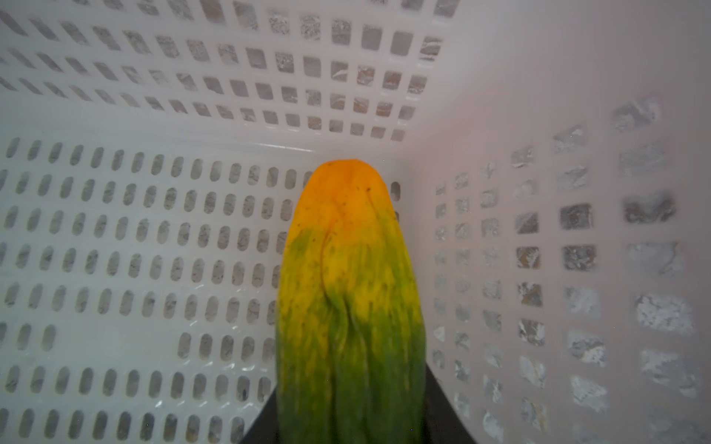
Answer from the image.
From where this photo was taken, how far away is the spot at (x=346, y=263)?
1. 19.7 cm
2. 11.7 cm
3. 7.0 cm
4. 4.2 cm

3

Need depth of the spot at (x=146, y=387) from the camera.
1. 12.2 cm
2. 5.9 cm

1

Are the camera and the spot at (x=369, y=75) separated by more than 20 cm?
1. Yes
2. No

2

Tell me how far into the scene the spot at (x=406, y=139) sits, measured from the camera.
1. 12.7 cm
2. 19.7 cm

1

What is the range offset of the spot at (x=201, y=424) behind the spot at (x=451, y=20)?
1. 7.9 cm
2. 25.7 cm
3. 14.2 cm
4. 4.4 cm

4

